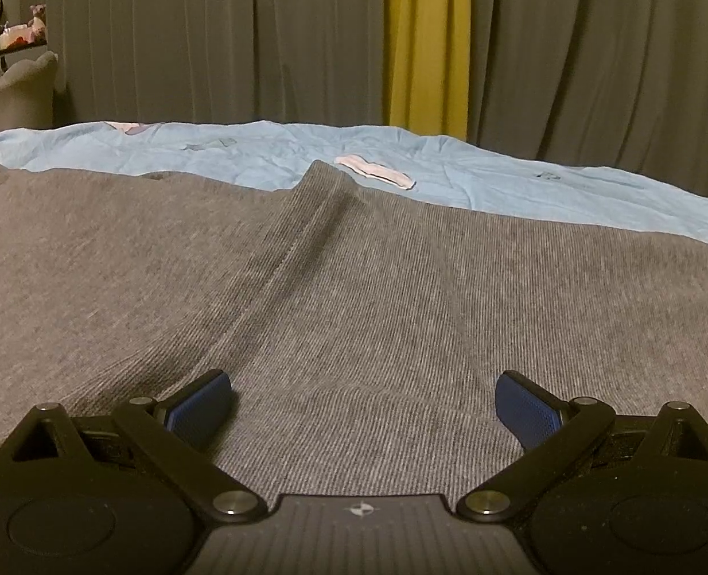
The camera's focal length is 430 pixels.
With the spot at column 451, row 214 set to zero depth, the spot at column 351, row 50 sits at 32.4 in.
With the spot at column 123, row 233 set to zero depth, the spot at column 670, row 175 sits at 28.4 in.
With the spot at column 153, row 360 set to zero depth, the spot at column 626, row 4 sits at 24.3 in.
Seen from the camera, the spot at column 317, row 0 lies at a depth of 39.2 in.
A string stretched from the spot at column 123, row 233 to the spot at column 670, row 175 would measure 51.3 in.
